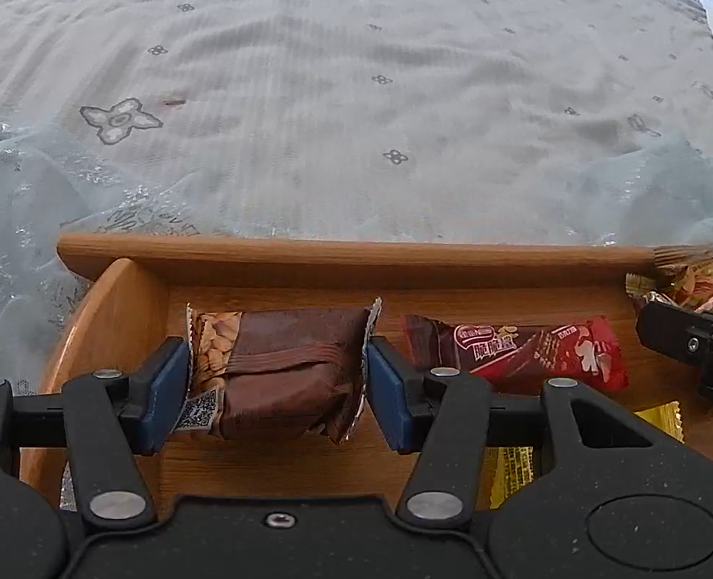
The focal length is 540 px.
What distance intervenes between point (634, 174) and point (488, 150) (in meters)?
0.10

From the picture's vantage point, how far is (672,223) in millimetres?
301

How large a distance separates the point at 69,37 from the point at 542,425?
38.1 centimetres

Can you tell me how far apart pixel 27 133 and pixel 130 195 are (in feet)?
0.22

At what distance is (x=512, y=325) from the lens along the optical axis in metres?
0.22

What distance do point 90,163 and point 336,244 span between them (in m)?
0.13

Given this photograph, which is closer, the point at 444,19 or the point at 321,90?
the point at 321,90

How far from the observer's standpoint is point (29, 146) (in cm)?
20.4

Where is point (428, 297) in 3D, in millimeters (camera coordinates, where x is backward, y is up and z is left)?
(-219, -3, -29)

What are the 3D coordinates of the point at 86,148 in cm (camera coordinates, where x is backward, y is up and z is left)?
(-24.5, 7.0, 13.7)

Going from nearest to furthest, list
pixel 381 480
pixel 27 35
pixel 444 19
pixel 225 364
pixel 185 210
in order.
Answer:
1. pixel 225 364
2. pixel 381 480
3. pixel 185 210
4. pixel 27 35
5. pixel 444 19

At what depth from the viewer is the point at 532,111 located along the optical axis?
1.189 ft

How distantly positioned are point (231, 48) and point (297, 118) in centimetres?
9.1

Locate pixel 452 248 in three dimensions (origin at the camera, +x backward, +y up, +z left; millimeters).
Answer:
(-220, 16, -39)

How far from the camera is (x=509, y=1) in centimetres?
55.4

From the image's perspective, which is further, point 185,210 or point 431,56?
point 431,56

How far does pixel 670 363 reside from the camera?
0.23 m

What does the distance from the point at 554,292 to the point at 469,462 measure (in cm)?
17.8

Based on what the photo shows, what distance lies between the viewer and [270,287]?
0.20 m

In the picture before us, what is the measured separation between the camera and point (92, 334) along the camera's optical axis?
15.3 cm

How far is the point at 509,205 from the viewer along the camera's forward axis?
292mm

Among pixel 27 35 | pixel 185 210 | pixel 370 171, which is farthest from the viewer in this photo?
pixel 27 35
